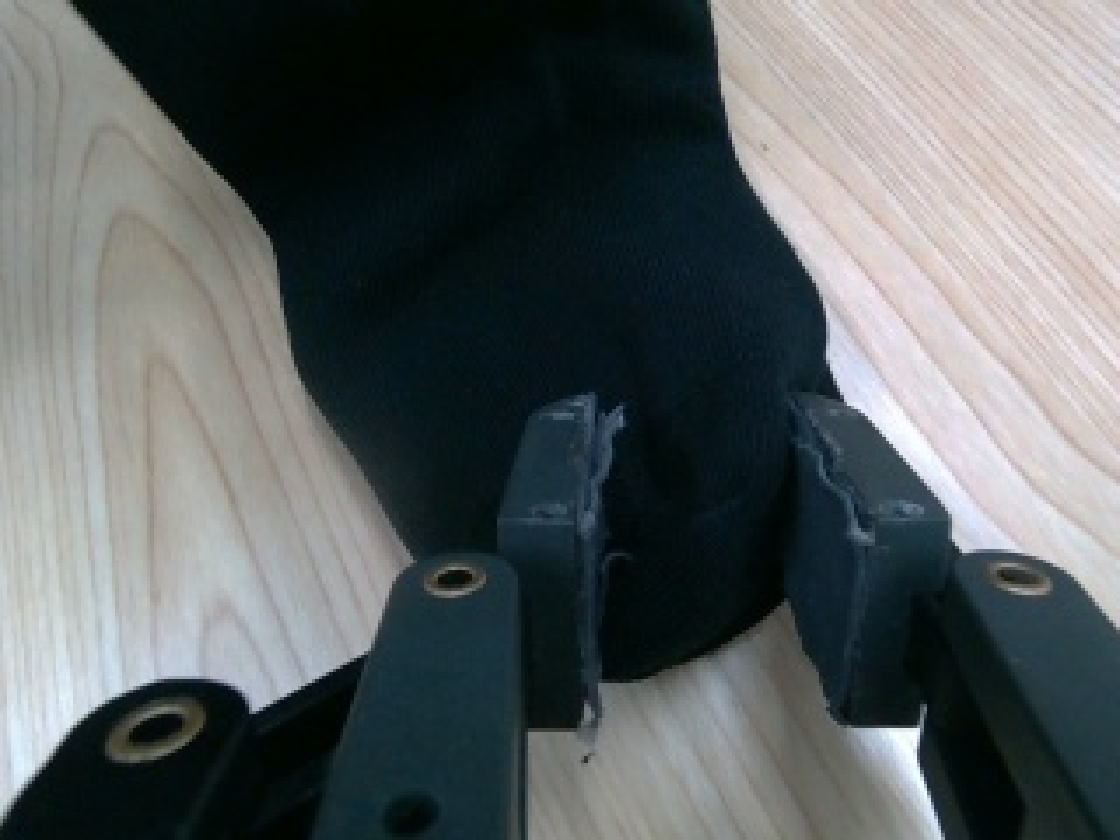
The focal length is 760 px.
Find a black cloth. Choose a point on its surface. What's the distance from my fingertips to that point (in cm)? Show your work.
Where the fingertips would meet: pixel (688, 477), depth ≈ 11.2 cm
Black cloth: pixel (467, 148), depth ≈ 13.0 cm
Forward = object depth - fingertip depth = 13.0 - 11.2 = 1.8 cm
Right of the fingertips ≈ -3.6 cm
Down from the fingertips ≈ -5.5 cm
Total distance = √(forward² + right² + down²) = √(1.8² + (-3.6)² + (-5.5)²) = 6.8 cm
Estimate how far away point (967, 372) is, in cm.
12.2
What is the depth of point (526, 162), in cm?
12.9
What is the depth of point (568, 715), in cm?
7.4
